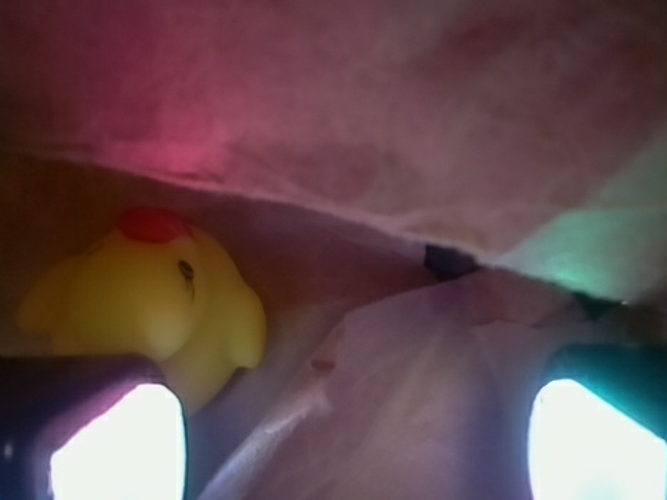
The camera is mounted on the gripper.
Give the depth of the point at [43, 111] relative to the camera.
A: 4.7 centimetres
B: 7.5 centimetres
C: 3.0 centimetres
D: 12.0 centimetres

B

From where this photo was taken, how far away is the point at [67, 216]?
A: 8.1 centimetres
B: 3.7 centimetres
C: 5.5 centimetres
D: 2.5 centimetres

A

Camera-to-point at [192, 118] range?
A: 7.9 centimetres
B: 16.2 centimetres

A

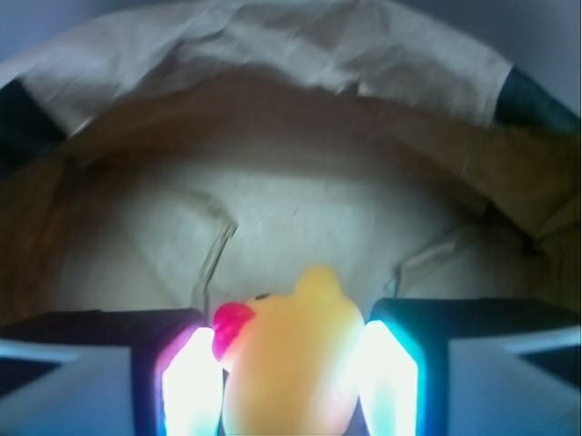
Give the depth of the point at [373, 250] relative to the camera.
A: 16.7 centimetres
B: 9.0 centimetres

A

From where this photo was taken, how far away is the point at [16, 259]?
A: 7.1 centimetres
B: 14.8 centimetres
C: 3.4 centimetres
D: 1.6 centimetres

B

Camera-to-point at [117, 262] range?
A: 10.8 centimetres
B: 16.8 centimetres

B

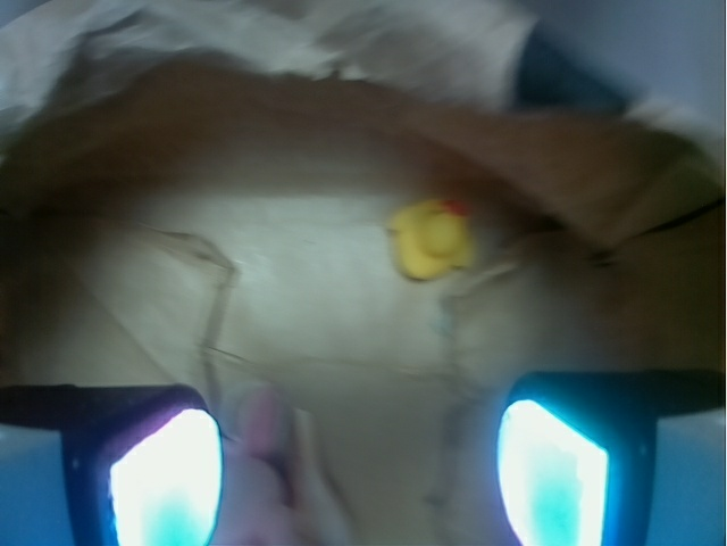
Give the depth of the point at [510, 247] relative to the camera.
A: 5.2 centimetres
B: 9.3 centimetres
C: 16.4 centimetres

C

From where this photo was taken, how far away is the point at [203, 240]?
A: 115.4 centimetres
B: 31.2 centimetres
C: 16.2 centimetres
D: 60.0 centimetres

C

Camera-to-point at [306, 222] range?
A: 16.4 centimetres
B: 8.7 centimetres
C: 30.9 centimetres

A

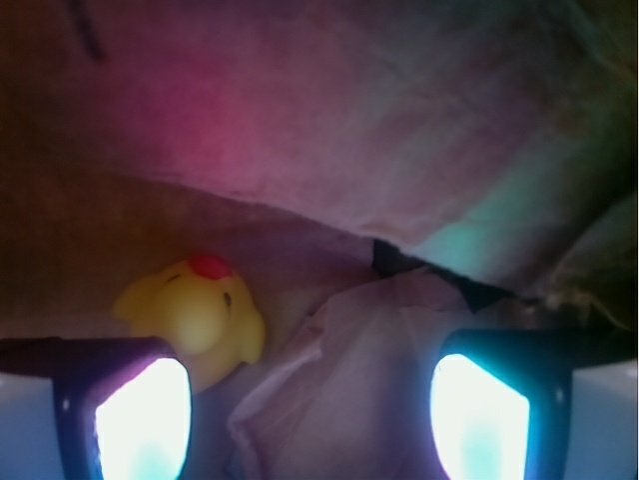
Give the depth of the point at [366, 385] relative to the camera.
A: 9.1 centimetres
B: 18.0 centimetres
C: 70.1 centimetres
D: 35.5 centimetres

A

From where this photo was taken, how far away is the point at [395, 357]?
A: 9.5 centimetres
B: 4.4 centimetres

A

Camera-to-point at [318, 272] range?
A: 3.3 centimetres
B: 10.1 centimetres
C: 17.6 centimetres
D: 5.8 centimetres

B

